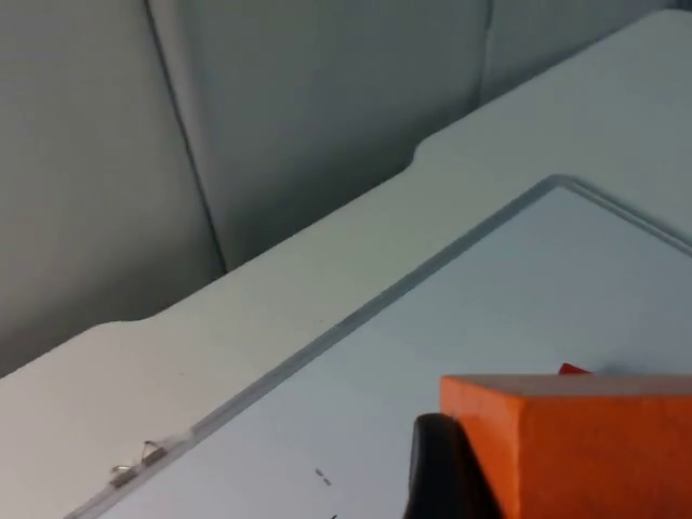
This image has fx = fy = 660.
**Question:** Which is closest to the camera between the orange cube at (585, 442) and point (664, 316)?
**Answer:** orange cube at (585, 442)

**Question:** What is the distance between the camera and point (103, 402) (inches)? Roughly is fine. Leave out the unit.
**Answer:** 24

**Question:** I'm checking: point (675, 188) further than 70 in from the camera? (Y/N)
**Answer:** N.

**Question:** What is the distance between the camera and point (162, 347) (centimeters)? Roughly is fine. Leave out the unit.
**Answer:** 64

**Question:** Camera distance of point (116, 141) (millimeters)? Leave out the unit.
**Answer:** 606

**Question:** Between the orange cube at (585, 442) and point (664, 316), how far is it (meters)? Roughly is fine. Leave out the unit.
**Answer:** 0.57

